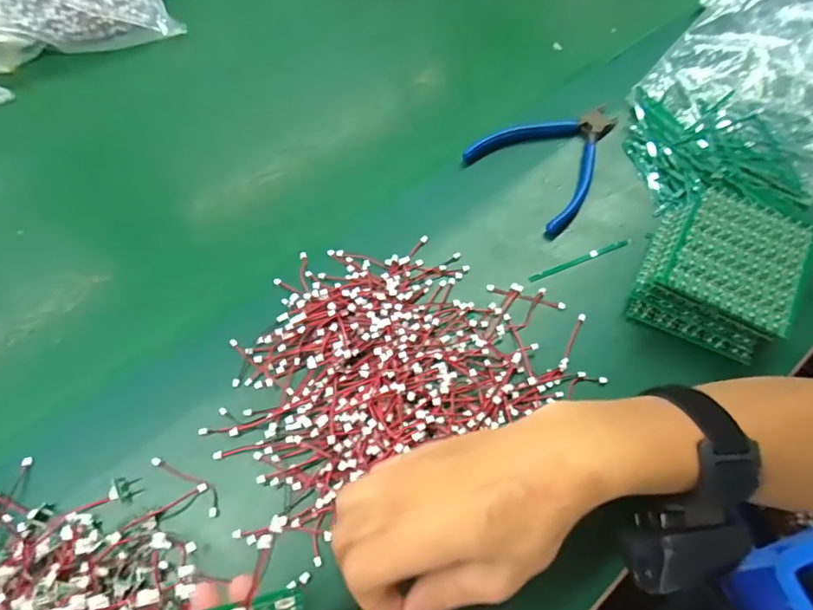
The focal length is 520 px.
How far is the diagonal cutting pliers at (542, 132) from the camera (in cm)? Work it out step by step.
Edges: (462, 163), (616, 121)
True size across the view ≈ 13.5 cm
Size in pixels = √((616 − 462)² + (163 − 121)²) = 160 px
Distance = focal length × true size ÷ size in pixels = 520 × 13.5 ÷ 160 = 43.9 cm
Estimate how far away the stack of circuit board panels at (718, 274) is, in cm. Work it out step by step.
Edges: (649, 244), (794, 301)
True size across the view ≈ 10.9 cm
Size in pixels = √((794 − 649)² + (301 − 244)²) = 156 px
Distance = focal length × true size ÷ size in pixels = 520 × 10.9 ÷ 156 = 36.3 cm
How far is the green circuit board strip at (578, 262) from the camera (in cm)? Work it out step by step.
Edges: (528, 279), (629, 240)
True size across the view ≈ 8.2 cm
Size in pixels = √((629 − 528)² + (279 − 240)²) = 108 px
Distance = focal length × true size ÷ size in pixels = 520 × 8.2 ÷ 108 = 39.5 cm
